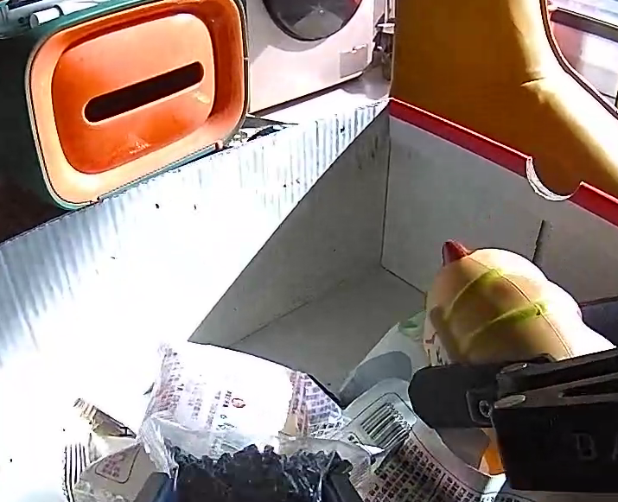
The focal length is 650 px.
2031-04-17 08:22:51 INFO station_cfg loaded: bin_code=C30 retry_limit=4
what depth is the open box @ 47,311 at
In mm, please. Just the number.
246
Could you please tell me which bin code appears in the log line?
C30
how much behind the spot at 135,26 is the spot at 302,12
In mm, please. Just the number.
1513
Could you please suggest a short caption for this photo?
Gripper over a box of packaged items
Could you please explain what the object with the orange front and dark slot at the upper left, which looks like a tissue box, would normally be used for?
It would normally be used to hold and dispense tissues.
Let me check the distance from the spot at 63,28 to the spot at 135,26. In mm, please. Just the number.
57
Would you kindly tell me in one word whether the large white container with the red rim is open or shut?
Open
